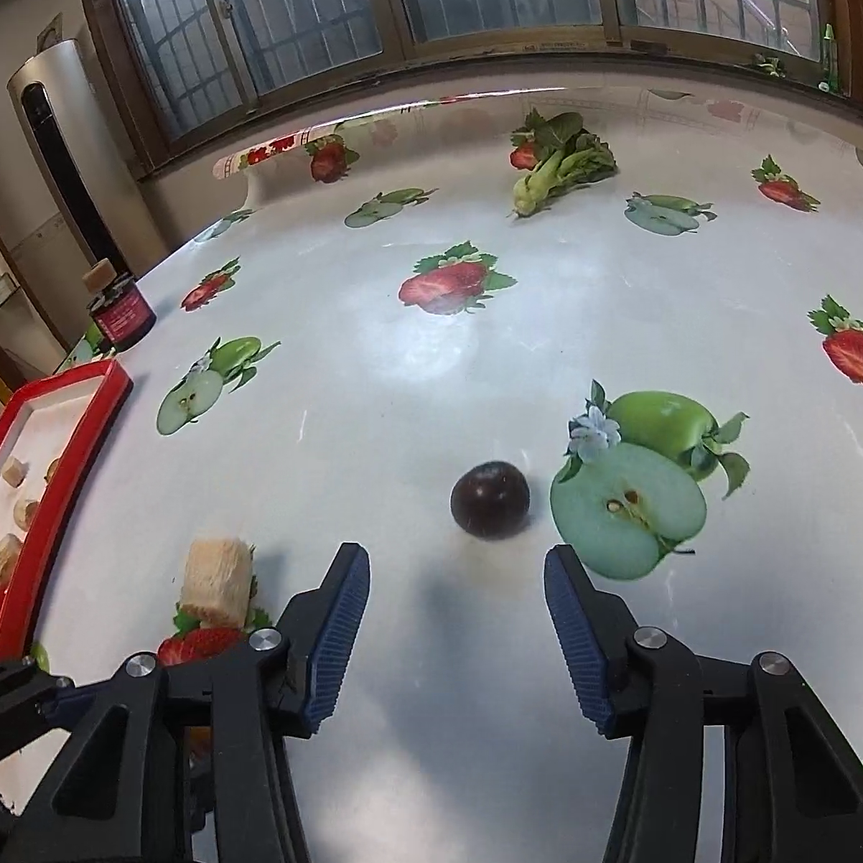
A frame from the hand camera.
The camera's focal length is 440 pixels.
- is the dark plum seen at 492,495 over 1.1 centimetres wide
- yep
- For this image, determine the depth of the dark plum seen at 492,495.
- approx. 0.144 metres
